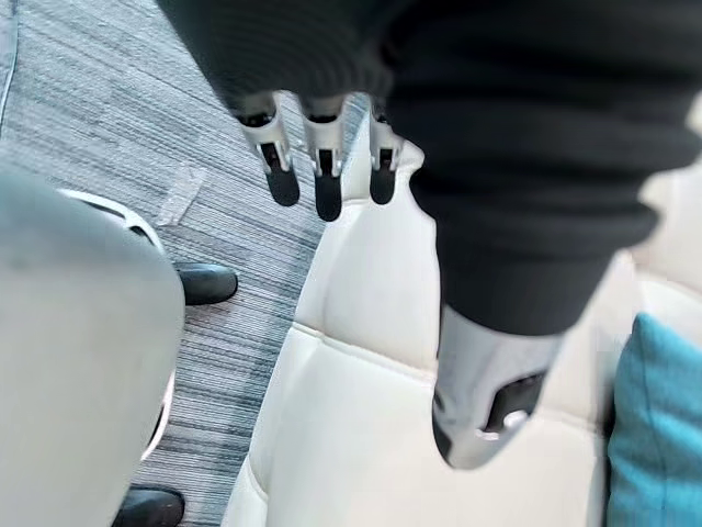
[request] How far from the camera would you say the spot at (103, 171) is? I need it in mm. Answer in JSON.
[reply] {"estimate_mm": 540}
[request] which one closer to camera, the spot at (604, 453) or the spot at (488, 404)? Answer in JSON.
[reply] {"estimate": "spot at (488, 404)"}
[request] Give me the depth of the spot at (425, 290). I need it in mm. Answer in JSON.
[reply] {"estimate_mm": 299}
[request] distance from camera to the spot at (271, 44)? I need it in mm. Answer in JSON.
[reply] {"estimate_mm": 64}
